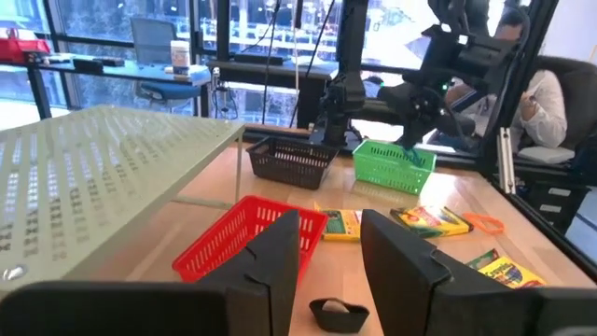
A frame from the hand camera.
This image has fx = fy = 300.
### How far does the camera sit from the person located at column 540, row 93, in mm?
Approximately 1109 mm

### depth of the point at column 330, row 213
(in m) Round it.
Approximately 0.47 m

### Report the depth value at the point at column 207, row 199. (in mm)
Approximately 487 mm

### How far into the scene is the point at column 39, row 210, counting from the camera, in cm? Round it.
Approximately 19 cm

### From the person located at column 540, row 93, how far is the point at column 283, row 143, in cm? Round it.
Approximately 105 cm

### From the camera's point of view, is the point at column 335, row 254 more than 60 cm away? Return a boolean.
False

